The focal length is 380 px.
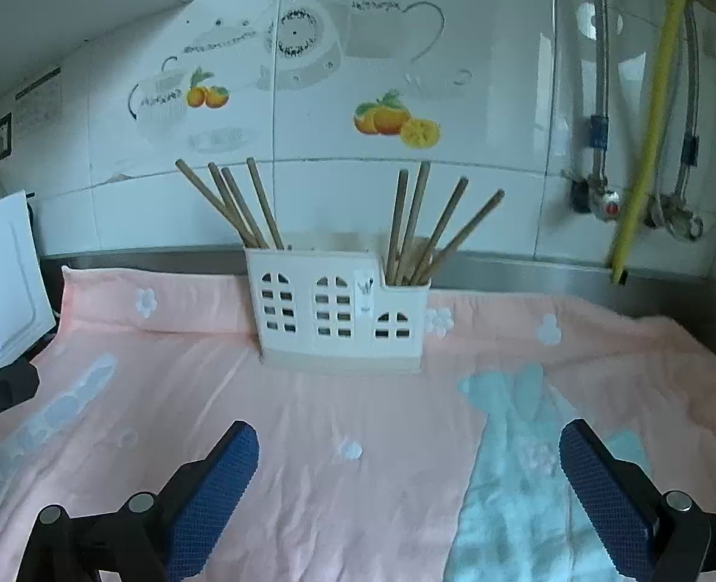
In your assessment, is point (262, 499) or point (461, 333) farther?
point (461, 333)

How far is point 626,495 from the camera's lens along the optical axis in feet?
0.186

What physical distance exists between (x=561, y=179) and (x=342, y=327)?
0.318m

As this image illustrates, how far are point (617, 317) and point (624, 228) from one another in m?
0.119

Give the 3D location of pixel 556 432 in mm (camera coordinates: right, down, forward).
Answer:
(195, 140, 315)

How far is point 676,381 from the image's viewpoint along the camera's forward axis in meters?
0.331

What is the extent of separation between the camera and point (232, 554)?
0.696ft

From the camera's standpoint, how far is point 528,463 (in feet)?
0.926

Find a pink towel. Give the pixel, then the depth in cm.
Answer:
[316,484], 27.7 cm

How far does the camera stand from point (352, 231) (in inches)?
18.27

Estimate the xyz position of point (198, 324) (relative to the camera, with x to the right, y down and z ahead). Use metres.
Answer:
(-0.222, 0.043, 0.484)

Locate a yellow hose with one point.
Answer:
(657,106)

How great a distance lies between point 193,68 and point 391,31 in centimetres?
25.6

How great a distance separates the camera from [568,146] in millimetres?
380

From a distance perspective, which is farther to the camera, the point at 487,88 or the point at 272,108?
the point at 272,108

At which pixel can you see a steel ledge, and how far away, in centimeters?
(529, 271), 42.6 centimeters

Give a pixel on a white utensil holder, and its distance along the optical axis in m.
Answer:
[341, 310], 0.388 m

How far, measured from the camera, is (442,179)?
424 millimetres

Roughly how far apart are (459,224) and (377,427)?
257 mm

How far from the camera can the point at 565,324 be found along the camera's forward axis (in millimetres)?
430

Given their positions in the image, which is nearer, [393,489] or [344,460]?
[393,489]
